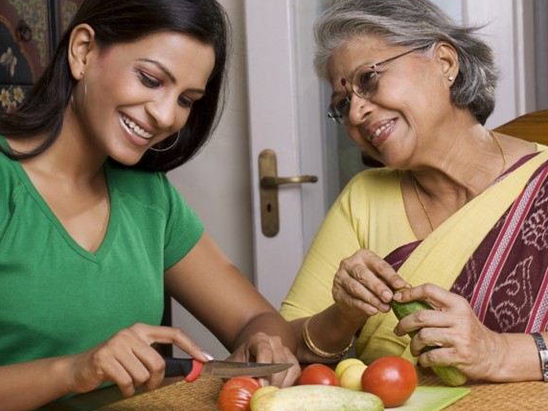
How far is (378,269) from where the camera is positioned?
1.60 metres

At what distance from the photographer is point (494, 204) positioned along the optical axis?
1.87 m

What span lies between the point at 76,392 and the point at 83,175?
0.50 metres

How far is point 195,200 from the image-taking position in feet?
11.5

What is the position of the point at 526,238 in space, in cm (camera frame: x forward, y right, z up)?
(181, 46, -6)

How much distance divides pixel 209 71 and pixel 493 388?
0.73 m

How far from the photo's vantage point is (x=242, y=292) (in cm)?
193

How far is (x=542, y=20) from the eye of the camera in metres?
3.48

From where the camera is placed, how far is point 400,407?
1328mm

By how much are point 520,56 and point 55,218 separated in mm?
1676

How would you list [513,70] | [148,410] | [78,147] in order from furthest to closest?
[513,70]
[78,147]
[148,410]

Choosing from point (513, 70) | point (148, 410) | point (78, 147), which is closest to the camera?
point (148, 410)

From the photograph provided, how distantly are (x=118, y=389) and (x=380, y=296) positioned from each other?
437mm

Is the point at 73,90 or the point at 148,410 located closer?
the point at 148,410

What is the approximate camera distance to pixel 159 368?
138cm

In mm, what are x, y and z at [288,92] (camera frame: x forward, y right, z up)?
(3105, 46, 354)

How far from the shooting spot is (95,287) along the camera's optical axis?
1.71 metres

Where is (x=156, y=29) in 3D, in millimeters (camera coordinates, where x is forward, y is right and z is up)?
(1664, -197, 295)

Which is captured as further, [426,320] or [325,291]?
[325,291]

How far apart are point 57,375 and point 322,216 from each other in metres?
1.83

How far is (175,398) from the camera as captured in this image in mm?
1482

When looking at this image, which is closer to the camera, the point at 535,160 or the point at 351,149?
the point at 535,160

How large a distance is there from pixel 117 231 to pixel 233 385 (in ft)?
1.80
